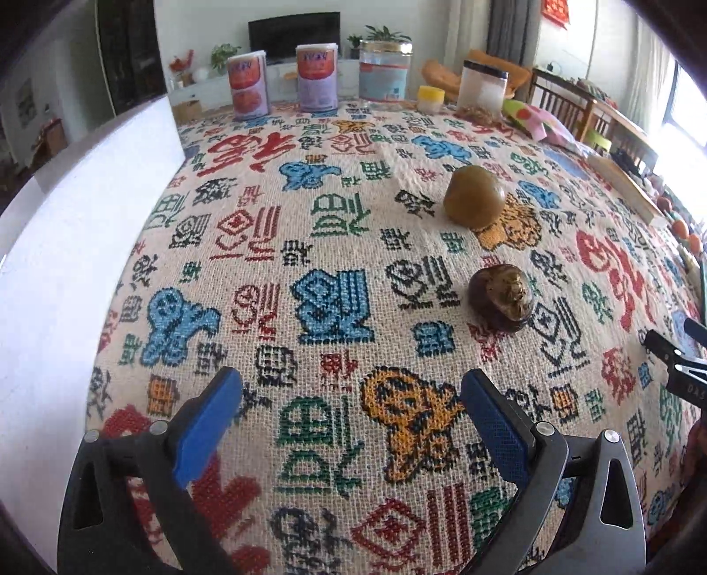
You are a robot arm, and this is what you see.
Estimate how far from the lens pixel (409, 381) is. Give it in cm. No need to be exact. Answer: About 13 centimetres.
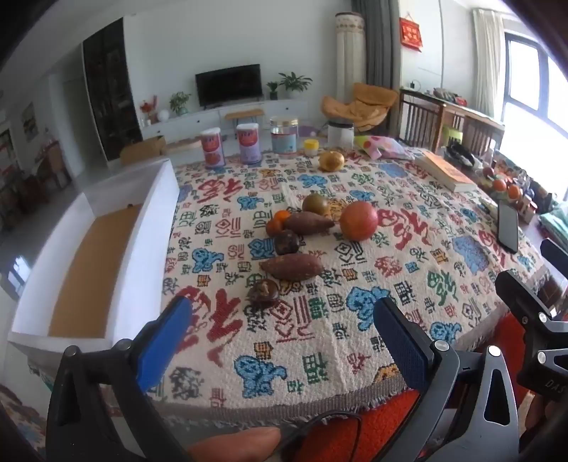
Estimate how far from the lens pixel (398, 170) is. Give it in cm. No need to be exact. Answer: About 59 centimetres.
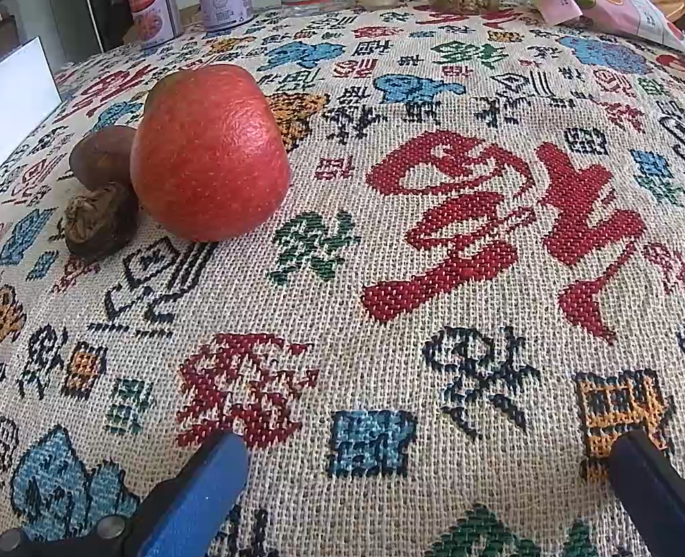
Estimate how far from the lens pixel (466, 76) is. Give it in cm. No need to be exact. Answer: About 26 centimetres.
